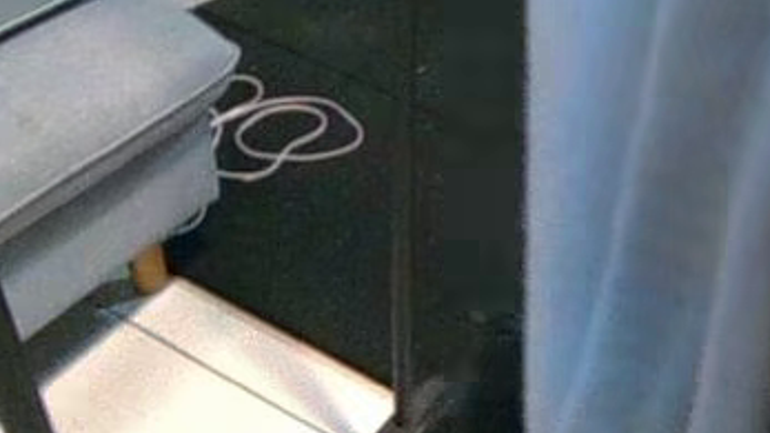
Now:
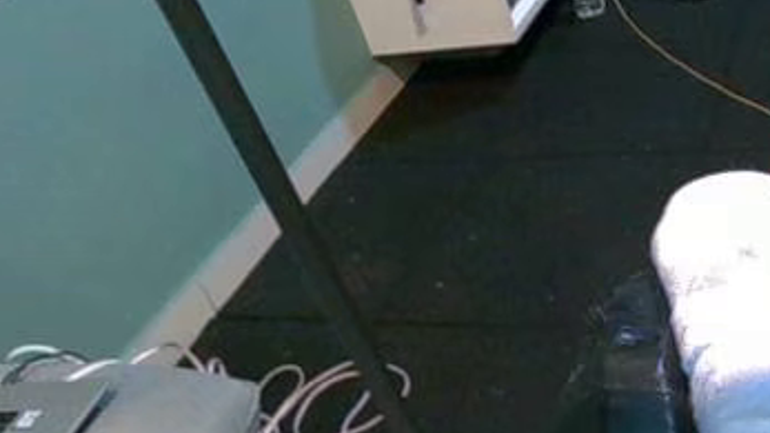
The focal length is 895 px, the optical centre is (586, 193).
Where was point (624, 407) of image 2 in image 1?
on the gripper
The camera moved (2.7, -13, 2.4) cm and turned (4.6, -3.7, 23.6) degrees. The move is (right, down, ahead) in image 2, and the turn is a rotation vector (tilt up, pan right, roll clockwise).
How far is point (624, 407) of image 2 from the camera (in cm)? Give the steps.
Match in image 1: it moves with the camera, so can't triangulate
Depth ≈ 7.3 cm
